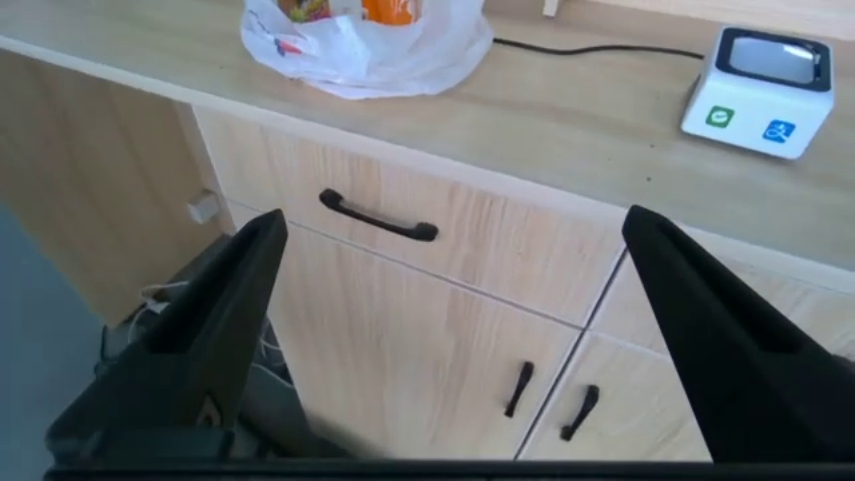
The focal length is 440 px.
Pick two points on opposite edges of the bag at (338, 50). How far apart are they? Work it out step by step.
Actual size ≈ 24.6 cm
Endpoints: (247, 50), (488, 50)
Size in pixels = 488 - 247 = 241 px
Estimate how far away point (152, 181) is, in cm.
127.4
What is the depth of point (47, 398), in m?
1.177
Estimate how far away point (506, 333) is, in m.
0.501
